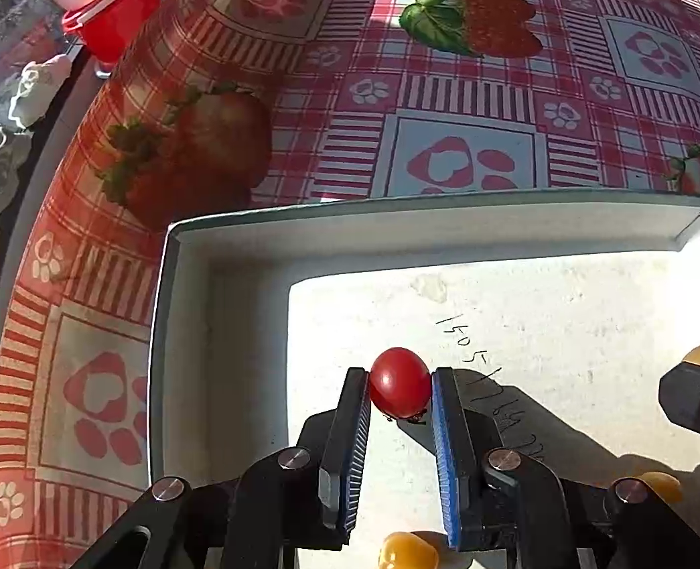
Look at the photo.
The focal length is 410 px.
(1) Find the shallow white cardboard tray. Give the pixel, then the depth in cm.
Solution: (423, 230), 14 cm
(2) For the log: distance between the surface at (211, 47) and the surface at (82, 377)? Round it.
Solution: Around 18 cm.
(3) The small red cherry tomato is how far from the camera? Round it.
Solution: Around 11 cm.
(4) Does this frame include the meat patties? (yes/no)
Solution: no
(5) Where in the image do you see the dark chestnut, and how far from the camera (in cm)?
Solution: I don't see the dark chestnut anywhere in the frame.
